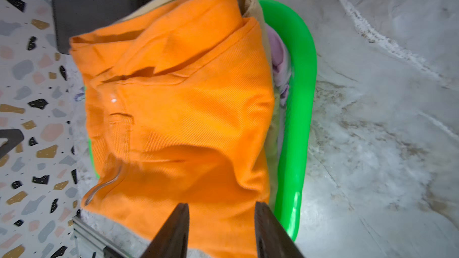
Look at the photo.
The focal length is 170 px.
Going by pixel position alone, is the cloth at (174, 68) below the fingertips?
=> No.
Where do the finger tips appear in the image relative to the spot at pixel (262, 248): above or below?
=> The finger tips appear above the spot at pixel (262, 248) in the image.
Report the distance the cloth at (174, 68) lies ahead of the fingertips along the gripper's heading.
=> Approximately 9.6 cm.
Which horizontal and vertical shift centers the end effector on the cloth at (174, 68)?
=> Move 4.6 cm to the left and 5.3 cm up.
